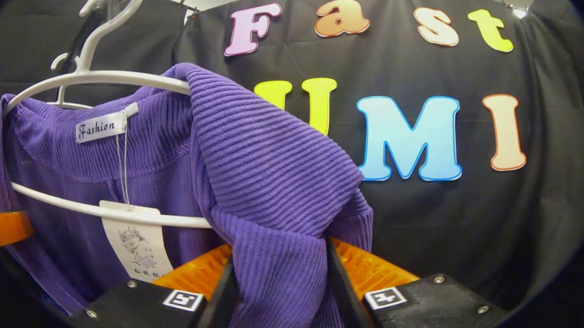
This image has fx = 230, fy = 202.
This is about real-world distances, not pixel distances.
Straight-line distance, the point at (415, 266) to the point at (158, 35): 1.738 m.
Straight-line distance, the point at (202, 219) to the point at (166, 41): 1.329 m.
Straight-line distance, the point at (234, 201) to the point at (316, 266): 0.059 m.
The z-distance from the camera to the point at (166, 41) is 0.925 m.
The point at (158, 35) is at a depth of 0.877 m.
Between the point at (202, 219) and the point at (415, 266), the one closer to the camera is the point at (202, 219).
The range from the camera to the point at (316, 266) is 0.106 m.
